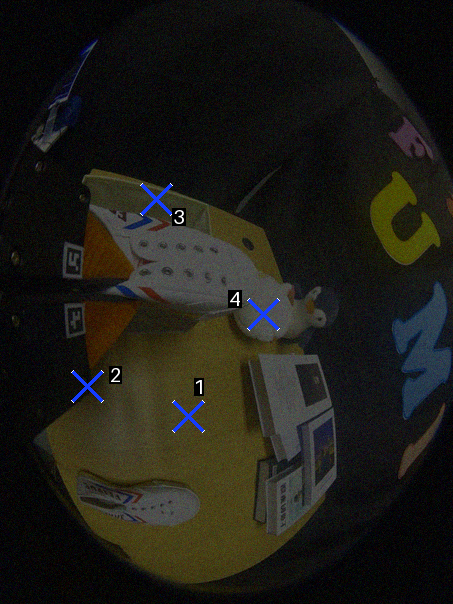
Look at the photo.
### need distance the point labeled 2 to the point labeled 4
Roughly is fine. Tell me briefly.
It's about 0.41 m.

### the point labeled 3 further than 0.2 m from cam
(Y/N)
Y

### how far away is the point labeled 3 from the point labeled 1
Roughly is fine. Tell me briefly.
Looks like 0.39 m.

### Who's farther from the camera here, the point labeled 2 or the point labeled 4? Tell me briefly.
The point labeled 4 is more distant.

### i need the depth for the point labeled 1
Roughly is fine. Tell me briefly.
Around 0.32 m.

